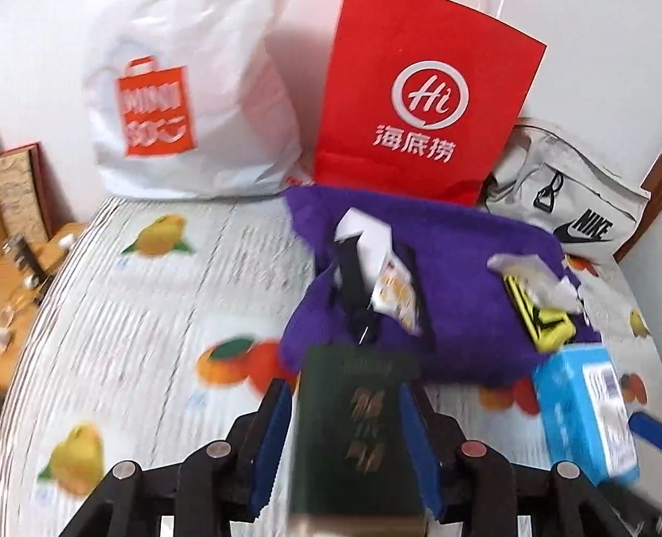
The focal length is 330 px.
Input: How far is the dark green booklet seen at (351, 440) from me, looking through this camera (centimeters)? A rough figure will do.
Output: About 16 cm
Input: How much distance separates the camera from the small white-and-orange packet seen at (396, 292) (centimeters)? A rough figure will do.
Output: About 28 cm
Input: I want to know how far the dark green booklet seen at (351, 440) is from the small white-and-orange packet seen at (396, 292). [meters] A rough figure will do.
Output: About 0.15 m
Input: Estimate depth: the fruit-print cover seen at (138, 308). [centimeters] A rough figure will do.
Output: About 26 cm
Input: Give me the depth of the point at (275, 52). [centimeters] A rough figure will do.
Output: About 37 cm
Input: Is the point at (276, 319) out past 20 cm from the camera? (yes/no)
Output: Yes
